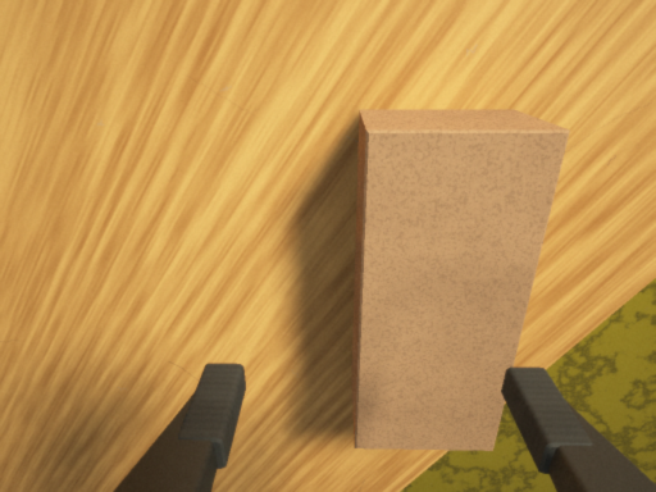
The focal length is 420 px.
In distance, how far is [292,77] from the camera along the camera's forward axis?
0.154 metres

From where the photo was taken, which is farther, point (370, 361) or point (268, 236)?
point (268, 236)

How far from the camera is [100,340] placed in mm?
208

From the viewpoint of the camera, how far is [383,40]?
0.148 meters

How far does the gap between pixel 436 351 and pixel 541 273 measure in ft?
0.229

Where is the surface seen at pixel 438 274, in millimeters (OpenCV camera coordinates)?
(37, 10, 140)

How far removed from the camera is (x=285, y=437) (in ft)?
0.769

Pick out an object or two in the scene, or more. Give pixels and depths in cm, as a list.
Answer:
- box (445, 269): 13.9 cm

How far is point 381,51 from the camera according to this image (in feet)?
0.492

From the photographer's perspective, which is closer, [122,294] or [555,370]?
[122,294]

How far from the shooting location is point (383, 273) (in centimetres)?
14.0

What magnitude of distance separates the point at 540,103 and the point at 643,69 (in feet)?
0.118

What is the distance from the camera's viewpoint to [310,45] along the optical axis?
14.9 centimetres

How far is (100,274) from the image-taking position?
0.192m

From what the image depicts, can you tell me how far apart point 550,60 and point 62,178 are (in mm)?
193

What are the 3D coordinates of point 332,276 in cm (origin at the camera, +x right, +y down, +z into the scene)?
(0.2, 1.4, 19.0)

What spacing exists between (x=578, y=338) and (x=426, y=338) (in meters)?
0.099
